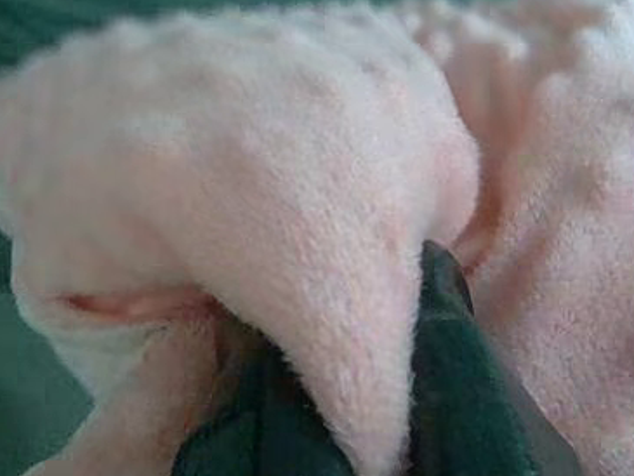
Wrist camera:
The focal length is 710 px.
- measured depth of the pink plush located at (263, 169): 7.1 cm.
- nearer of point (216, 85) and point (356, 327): Point (356, 327).
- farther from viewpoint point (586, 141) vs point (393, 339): Point (586, 141).
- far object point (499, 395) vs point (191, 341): Point (191, 341).
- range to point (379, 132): 8.3 cm.
